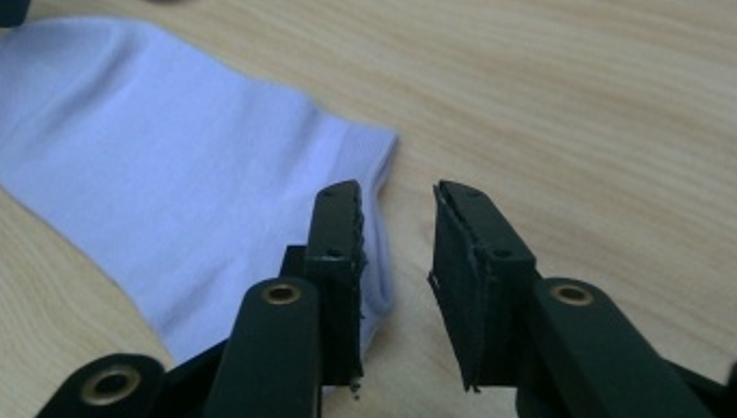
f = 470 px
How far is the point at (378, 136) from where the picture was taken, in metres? roughly 0.155m
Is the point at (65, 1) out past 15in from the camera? no
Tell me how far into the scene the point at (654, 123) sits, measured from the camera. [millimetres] roughly 150mm
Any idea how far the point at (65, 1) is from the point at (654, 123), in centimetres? roughly 24.5cm
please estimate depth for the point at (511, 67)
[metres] roughly 0.165m
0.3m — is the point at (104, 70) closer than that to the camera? yes
